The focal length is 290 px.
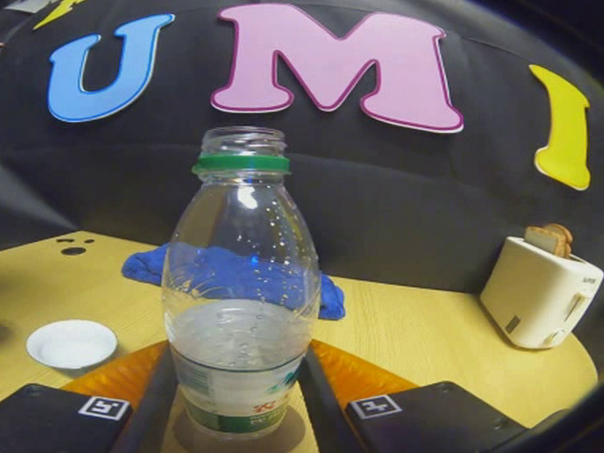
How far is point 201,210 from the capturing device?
0.098 metres

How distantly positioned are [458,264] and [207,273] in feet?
1.850

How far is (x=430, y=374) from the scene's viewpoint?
0.898 ft

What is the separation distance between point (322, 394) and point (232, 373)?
1.49 inches

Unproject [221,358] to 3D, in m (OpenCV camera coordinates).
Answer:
(-0.029, 0.058, 0.096)

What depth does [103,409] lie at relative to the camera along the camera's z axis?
5.4 cm

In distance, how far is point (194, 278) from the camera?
0.095 metres

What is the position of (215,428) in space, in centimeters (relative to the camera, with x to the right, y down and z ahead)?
(-3.9, 12.4, 11.1)

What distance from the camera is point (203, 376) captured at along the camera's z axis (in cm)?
9.8

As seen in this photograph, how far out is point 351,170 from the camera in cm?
46.0

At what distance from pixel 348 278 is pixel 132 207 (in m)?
0.465

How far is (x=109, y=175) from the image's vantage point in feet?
1.515

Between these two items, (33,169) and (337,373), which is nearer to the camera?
(337,373)

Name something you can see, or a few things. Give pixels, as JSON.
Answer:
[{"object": "cream toaster", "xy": [540, 277]}]

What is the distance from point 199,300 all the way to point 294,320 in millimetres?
38

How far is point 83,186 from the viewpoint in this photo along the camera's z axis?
441 millimetres
